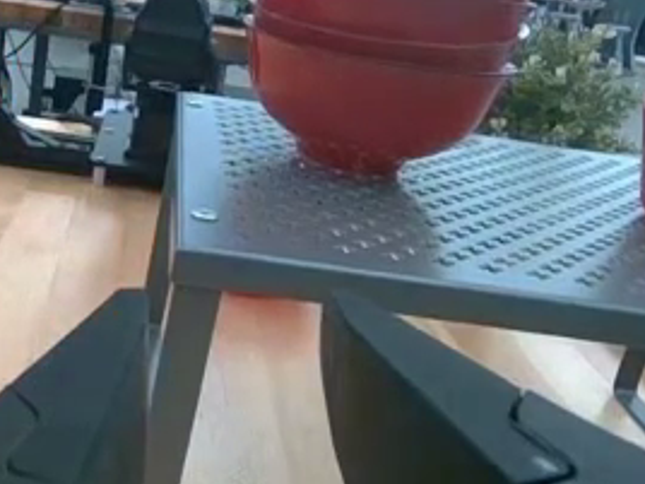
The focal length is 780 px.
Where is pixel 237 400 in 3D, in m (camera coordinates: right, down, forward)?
(-0.054, 0.098, 0.487)

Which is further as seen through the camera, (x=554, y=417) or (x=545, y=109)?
(x=545, y=109)

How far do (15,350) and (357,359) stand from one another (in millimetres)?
418

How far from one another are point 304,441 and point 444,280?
0.240 meters

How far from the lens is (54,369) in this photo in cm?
7.5

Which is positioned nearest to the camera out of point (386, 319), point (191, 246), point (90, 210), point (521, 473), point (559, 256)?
point (521, 473)

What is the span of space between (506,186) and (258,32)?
13.7cm

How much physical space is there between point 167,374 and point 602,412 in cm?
41.7

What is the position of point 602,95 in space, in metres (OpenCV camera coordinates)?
(0.244, -0.133, 0.764)

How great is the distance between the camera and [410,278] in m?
0.251

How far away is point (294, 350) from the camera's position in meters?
0.566

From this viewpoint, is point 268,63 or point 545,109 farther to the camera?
point 545,109

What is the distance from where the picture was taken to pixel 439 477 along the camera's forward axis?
75 mm

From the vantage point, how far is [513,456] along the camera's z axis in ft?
0.221

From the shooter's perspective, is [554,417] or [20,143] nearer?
[554,417]

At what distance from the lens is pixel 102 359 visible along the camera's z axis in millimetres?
79

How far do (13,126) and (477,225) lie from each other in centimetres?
59.1

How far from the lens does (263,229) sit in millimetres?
261

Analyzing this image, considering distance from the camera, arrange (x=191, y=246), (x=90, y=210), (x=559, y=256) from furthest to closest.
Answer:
1. (x=90, y=210)
2. (x=559, y=256)
3. (x=191, y=246)

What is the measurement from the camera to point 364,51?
0.322 metres

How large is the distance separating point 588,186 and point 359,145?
5.36 inches

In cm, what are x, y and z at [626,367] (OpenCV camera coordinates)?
(21.8, 9.2, 64.2)

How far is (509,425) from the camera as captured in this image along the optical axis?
0.240ft
